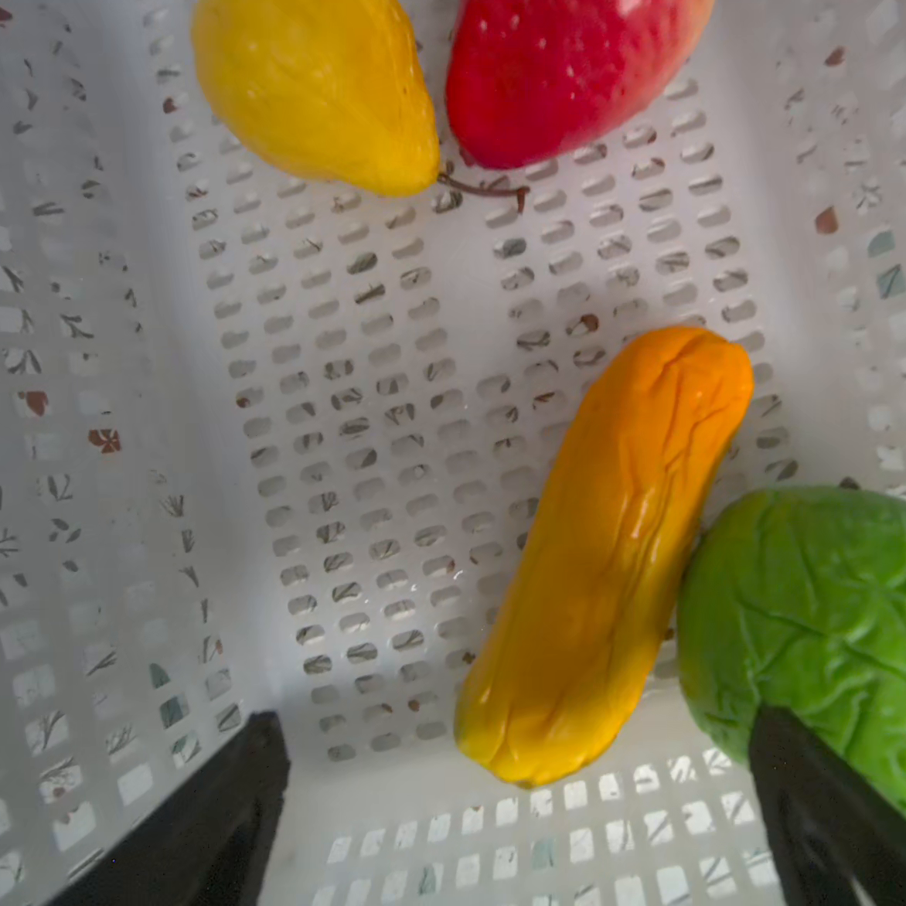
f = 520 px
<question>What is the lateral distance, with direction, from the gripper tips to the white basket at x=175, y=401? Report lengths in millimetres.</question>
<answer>110 mm to the left</answer>
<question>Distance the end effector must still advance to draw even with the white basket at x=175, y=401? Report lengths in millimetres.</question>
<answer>97 mm</answer>
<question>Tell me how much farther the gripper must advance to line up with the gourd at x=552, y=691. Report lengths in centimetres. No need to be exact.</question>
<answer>3 cm</answer>
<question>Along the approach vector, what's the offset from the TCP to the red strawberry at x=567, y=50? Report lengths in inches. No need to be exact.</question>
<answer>3 in</answer>
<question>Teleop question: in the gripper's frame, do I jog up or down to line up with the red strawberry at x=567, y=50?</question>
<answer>Up</answer>
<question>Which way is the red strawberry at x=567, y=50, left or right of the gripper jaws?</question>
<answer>Right</answer>
